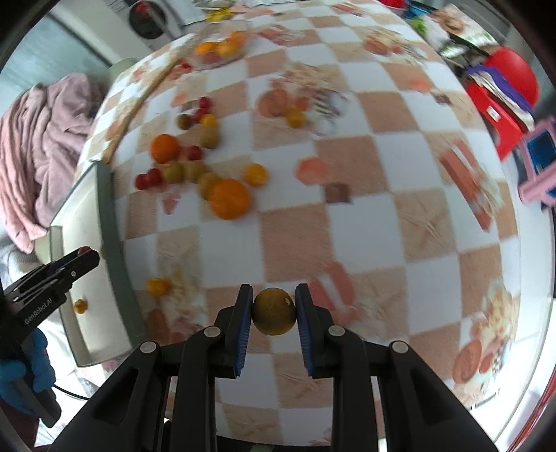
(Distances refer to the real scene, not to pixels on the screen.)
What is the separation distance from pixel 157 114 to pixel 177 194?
174 millimetres

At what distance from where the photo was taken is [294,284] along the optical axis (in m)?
0.18

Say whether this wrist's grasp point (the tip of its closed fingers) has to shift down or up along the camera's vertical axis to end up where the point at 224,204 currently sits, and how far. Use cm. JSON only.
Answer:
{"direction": "up", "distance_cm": 6.5}

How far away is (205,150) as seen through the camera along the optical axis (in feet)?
0.74

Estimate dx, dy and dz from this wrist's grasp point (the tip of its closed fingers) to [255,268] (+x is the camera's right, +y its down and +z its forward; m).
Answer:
(-0.016, -0.008, 0.063)

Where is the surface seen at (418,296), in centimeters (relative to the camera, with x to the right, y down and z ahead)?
(12.9, 5.3, 15.3)

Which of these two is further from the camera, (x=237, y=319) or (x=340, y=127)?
(x=340, y=127)

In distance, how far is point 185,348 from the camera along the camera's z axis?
2.44 inches

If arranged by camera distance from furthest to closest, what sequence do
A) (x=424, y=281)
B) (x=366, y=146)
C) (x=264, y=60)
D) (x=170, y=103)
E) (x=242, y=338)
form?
(x=170, y=103), (x=264, y=60), (x=366, y=146), (x=424, y=281), (x=242, y=338)

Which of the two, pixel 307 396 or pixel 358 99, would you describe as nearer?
pixel 307 396

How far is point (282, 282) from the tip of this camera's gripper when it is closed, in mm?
56

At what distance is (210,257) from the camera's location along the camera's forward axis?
204mm

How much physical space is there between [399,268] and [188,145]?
270 mm

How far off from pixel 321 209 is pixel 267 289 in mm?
100

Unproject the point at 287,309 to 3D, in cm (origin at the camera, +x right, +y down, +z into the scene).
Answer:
(0.8, 3.8, 10.7)

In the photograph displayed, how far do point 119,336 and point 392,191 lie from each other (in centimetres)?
37.4

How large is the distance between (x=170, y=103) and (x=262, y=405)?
16.82 inches

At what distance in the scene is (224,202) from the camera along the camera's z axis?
0.586 ft

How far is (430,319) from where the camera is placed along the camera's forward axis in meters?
0.14

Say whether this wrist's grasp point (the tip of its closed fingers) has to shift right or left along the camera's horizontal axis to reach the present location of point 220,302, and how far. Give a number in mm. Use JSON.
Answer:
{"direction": "left", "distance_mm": 51}

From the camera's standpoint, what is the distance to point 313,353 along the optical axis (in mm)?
65

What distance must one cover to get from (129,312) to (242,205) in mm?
185

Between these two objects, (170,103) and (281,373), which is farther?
(170,103)

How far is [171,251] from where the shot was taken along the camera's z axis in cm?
21.7

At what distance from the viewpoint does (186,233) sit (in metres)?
0.22

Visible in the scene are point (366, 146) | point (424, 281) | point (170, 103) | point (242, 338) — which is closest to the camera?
point (242, 338)

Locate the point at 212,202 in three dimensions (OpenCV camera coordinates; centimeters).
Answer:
(-5.3, -3.1, 18.3)
